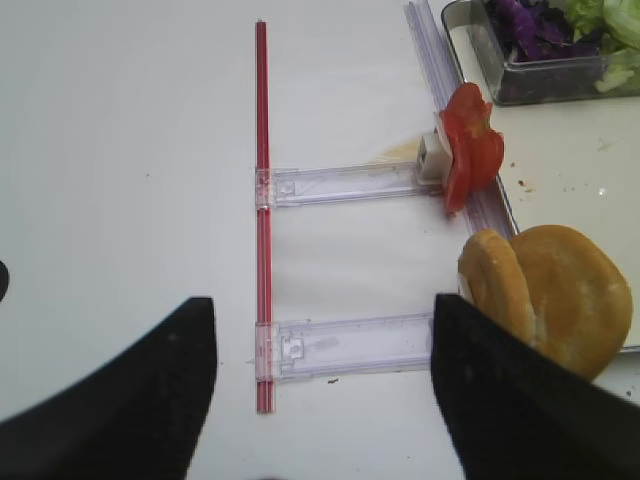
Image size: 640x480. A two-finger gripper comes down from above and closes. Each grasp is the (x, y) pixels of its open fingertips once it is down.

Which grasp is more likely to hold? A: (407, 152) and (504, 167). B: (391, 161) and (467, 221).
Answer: A

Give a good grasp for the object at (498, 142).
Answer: [[411, 135], [514, 177]]

